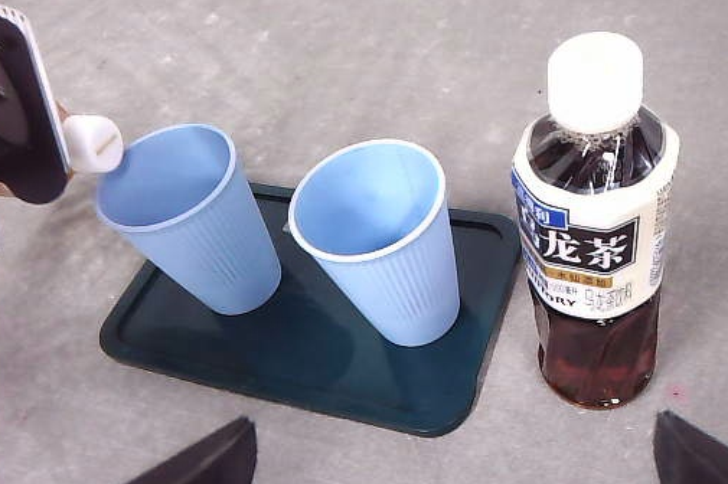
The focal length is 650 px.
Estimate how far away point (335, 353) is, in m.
0.41
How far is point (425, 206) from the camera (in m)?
0.37
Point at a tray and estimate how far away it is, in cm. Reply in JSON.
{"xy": [291, 362], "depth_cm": 41.0}
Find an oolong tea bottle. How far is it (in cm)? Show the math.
Pixel: (597, 225)
Edge pixels: (517, 210), (664, 227)
Size in pixels = sqrt((664 - 517)^2 + (227 - 210)^2) = 148 px
True size: about 5.6 cm
Depth = focal length * true size / size in pixels = 650 * 5.6 / 148 = 24.6 cm
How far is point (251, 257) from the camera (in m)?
0.41
